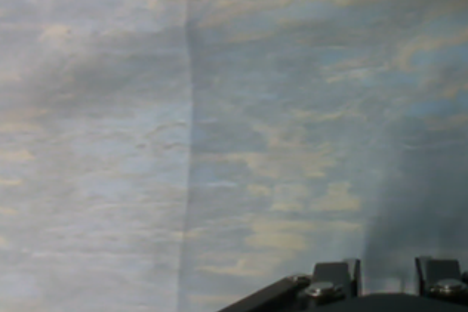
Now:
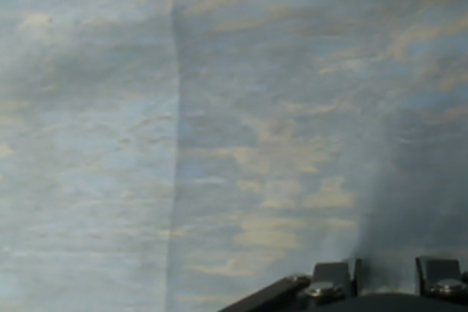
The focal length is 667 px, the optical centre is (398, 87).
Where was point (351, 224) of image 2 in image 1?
[357, 226]
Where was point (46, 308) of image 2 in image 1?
[64, 308]
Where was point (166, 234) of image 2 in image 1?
[179, 236]
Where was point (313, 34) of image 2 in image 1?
[321, 45]
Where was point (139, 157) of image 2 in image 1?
[154, 162]
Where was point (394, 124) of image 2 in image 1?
[399, 131]
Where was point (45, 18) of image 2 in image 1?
[64, 29]
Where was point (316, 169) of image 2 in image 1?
[323, 174]
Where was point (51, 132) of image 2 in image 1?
[69, 138]
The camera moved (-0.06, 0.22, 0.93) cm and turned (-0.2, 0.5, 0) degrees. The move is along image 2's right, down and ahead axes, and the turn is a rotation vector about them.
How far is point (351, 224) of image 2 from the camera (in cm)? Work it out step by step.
Same point in image 1: (357, 226)
Lens distortion: small
With the camera's turn undone = (357, 226) rotated by (0.2, -0.5, 0) degrees = (351, 224)
Shift in x = 351 − 351 = 0 px, too small to triangulate
Depth by eye ≈ 26.1 cm
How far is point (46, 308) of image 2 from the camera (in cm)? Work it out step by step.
Same point in image 1: (64, 308)
Lens distortion: small
With the camera's turn undone = (64, 308) rotated by (0.2, -0.5, 0) degrees = (57, 306)
Shift in x = 57 − 46 = 11 px
Pixels from centre = 57 − 398 = -341 px
Depth = (focal length × move right − pixels from centre × move ahead) / shift = (667 × (-0.06) − (-341) × 0.93) / 11 = (-40.02 − (-317.13)) / 11 = 277.11 / 11 = 25.2 cm
